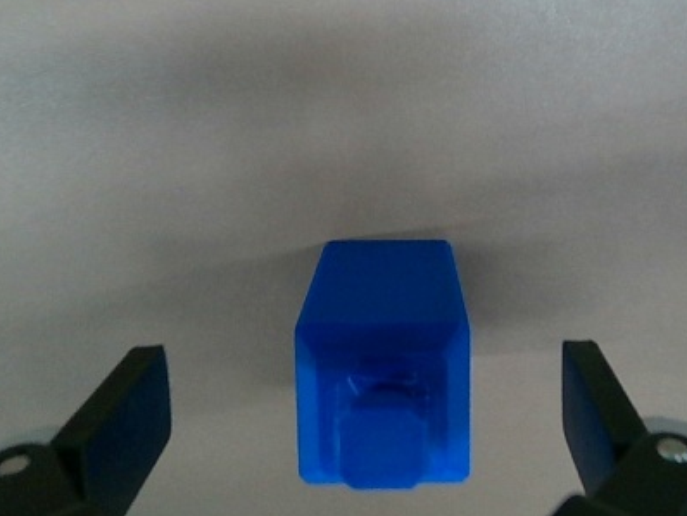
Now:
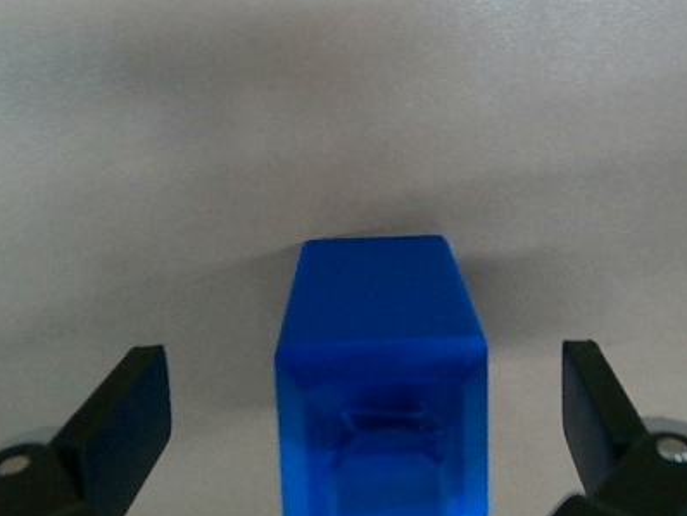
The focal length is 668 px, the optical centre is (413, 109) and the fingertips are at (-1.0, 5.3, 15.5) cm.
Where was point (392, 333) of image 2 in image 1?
[393, 315]
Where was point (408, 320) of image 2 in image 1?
[407, 306]
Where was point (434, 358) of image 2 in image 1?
[428, 337]
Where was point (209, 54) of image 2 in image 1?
[249, 76]
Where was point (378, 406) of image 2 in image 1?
[379, 374]
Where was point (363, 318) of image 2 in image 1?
[370, 303]
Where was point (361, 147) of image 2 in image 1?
[377, 161]
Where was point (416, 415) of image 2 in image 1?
[409, 382]
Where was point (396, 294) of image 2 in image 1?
[400, 286]
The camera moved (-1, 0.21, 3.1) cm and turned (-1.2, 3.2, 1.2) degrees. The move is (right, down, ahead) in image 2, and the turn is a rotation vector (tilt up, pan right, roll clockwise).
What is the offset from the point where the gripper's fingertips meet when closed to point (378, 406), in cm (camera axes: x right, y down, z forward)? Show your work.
Match in image 1: (379, 374)
Lens distortion: small
Without the rotation = (379, 374) rotated by (1.2, -3.2, -1.2) degrees = (347, 360)
Shift in y = 360 - 406 = -46 px
Pixels from centre = 360 - 109 = 251 px
Depth = (focal length * move down - pixels from centre * move ahead) / shift = (668 * 0.21 - 251 * 3.1) / (-46) = (140.28 - 778.1) / (-46) = -637.82 / (-46) = 13.9 cm
Right of the camera = (x - centre x) * depth / focal length = (378 - 413) * 13.9 / 668 = -0.7 cm
Down from the camera = (y - centre y) * depth / focal length = (406 - 109) * 13.9 / 668 = 6.2 cm
Offset = (right, down, depth) - fingertips = (-0.7, 6.2, 13.9) - (-1.0, 5.3, 15.5) = (0.3, 0.9, -1.6) cm
Would the fingertips close on that exact spot? yes
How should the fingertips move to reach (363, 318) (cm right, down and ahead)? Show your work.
Match in image 1: (370, 303)
Lens distortion: small
Without the rotation = (370, 303) rotated by (1.2, -3.2, -1.2) degrees = (337, 290)
Shift in y = 290 - 318 = -28 px
Pixels from centre = 290 - 109 = 181 px
Depth = (focal length * move down - pixels from centre * move ahead) / shift = (668 * 0.21 - 181 * 3.1) / (-28) = (140.28 - 561.1) / (-28) = -420.82 / (-28) = 15.0 cm
Right of the camera = (x - centre x) * depth / focal length = (363 - 413) * 15.0 / 668 = -1.1 cm
Down from the camera = (y - centre y) * depth / focal length = (318 - 109) * 15.0 / 668 = 4.7 cm
Offset = (right, down, depth) - fingertips = (-1.1, 4.7, 15.0) - (-1.0, 5.3, 15.5) = (-0.1, -0.6, -0.5) cm
Would the fingertips close on that exact spot? yes
